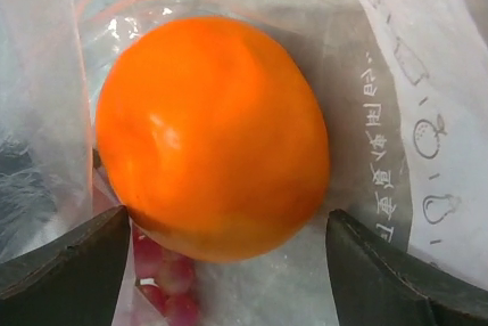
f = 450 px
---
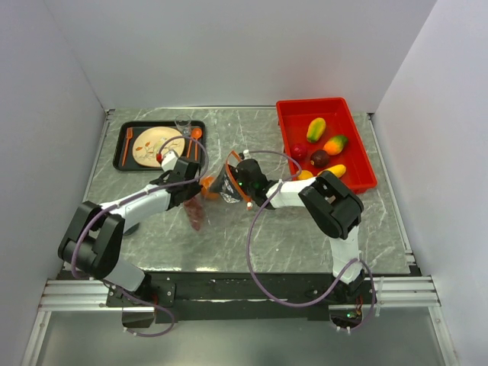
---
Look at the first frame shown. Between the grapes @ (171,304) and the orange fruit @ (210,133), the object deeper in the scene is the grapes.
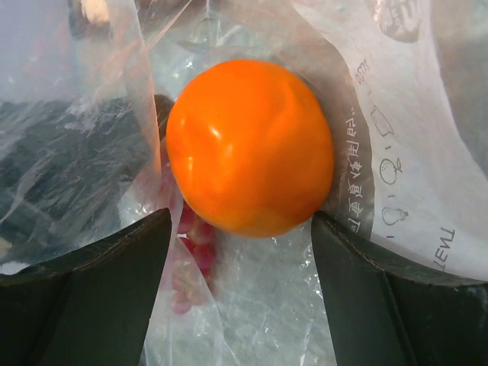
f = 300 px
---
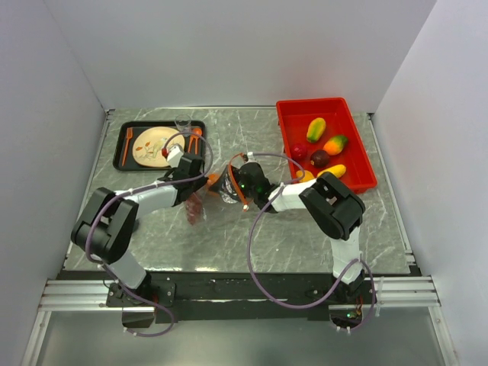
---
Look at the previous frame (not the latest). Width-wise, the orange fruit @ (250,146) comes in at 7 cm.
